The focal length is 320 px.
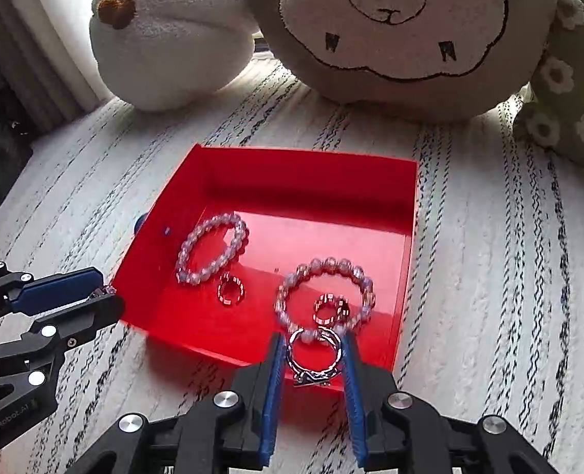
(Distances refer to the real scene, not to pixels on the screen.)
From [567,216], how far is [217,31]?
1.530ft

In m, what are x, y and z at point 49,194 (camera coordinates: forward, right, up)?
(0.426, -0.422, 0.081)

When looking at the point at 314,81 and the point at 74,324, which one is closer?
the point at 74,324

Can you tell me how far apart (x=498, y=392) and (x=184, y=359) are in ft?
0.779

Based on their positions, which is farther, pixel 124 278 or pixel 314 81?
pixel 314 81

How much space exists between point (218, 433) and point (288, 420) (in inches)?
5.66

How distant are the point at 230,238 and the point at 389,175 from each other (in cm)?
14.7

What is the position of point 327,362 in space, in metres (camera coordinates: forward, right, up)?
(0.203, 0.024, -0.086)

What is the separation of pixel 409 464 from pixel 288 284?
0.187 meters

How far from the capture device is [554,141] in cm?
26.2

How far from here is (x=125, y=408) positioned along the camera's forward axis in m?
0.207

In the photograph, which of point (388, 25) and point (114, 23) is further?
point (114, 23)

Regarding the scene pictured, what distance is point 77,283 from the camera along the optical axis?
5.87 inches

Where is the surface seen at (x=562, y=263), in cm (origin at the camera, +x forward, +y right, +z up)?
(20.5, 24.0, -1.9)

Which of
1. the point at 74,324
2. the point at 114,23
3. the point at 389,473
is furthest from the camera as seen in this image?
the point at 114,23

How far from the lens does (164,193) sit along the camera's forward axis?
25.0cm

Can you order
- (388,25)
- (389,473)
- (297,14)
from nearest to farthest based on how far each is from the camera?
(389,473) → (388,25) → (297,14)

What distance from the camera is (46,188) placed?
44.2 cm

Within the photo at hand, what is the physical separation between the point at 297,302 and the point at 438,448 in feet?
0.595

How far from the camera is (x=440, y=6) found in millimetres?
208

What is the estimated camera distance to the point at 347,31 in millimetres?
269

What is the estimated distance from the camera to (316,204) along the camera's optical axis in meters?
0.284

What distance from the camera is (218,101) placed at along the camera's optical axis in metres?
0.443
